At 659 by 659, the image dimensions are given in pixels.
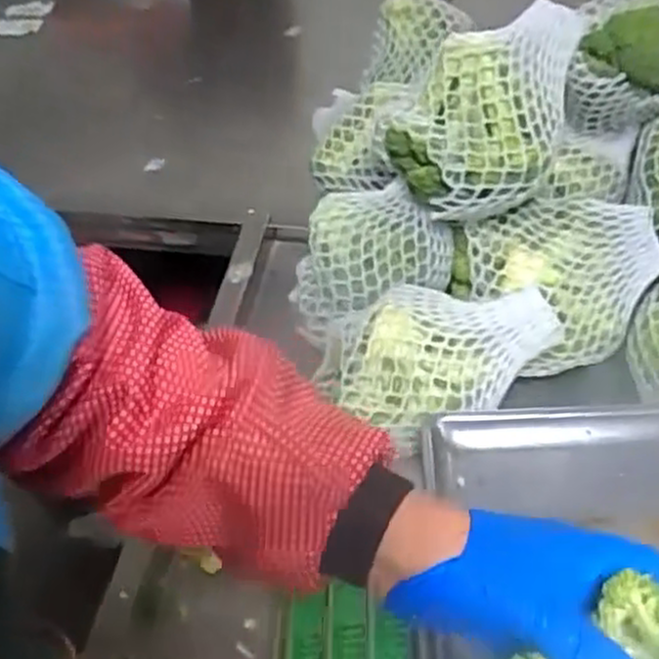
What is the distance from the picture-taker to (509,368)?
55.3 centimetres

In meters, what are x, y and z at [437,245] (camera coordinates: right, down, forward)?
(0.088, -0.066, 0.628)

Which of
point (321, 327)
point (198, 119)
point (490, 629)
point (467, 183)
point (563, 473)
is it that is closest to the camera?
point (490, 629)

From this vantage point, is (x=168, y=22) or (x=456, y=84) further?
(x=168, y=22)

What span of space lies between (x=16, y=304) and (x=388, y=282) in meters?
0.347

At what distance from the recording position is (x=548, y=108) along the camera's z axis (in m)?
0.591

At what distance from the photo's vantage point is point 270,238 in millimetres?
795

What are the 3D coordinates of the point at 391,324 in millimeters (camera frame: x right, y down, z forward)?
(45, -3, 555)

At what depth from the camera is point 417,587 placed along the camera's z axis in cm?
34.4

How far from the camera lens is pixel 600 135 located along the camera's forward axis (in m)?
0.695

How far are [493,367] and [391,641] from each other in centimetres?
20.4

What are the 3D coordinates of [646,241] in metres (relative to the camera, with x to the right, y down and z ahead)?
(0.252, -0.069, 0.608)

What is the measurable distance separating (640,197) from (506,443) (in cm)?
27.6

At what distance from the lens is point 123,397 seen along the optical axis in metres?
0.347

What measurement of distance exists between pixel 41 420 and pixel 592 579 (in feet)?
0.854

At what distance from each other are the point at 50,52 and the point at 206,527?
1.110m

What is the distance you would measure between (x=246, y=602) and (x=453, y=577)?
0.238m

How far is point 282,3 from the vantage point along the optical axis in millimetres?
1165

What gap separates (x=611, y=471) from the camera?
46.7cm

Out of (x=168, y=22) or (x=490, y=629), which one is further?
(x=168, y=22)

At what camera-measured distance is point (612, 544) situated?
0.358 m

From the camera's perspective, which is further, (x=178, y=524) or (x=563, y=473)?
(x=563, y=473)

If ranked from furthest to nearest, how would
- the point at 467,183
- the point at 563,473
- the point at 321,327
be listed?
the point at 321,327 > the point at 467,183 > the point at 563,473
